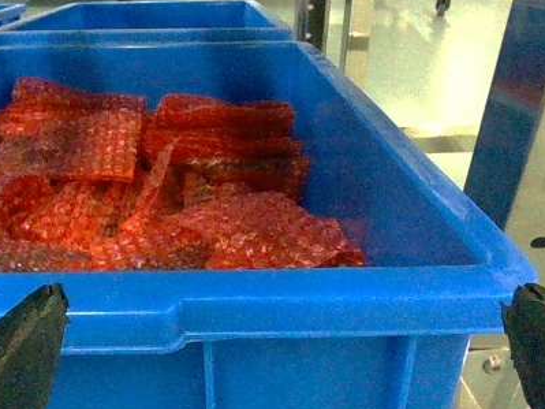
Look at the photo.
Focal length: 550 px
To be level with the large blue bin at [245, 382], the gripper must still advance 2.0in.
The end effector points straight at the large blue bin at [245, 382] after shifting 0.2in left and 3.4in down.
